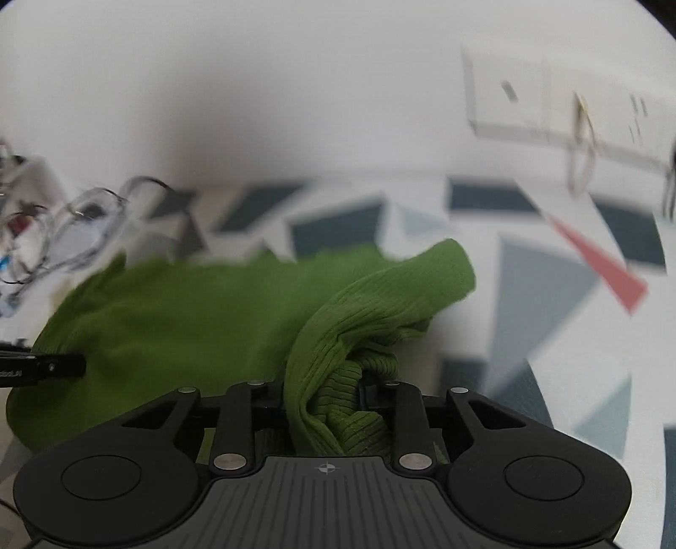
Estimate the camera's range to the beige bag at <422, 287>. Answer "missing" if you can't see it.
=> missing
Point to the table, then give the depth in centimeters. Answer "missing" if you can't see it.
=> <545, 304>, 20.6 cm
